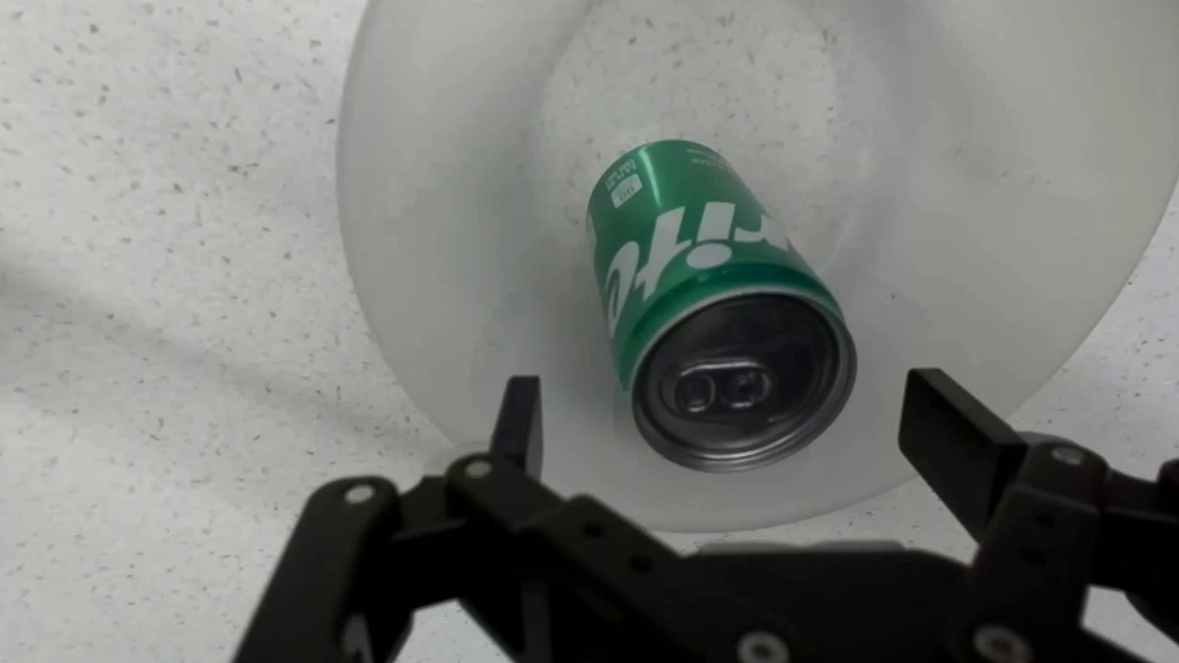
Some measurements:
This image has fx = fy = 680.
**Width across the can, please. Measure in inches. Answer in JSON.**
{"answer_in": 2}

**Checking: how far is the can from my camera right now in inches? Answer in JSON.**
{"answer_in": 6}

